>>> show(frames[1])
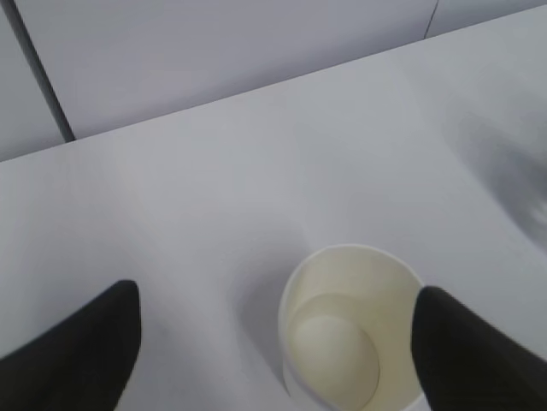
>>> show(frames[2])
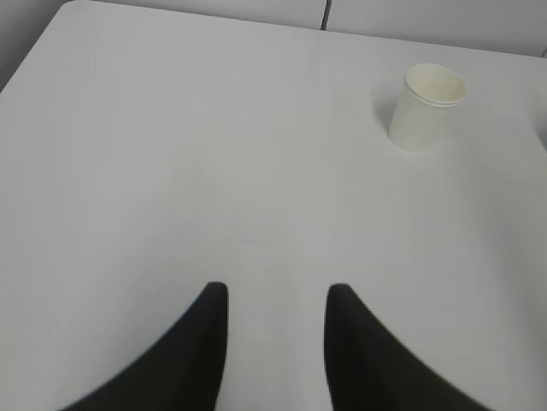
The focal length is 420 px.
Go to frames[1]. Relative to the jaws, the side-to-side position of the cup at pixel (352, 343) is 4.7 centimeters to the right.
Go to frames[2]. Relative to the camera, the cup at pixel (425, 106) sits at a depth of 46.1 centimeters.
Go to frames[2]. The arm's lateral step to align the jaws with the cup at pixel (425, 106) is 16.2 centimeters to the right.
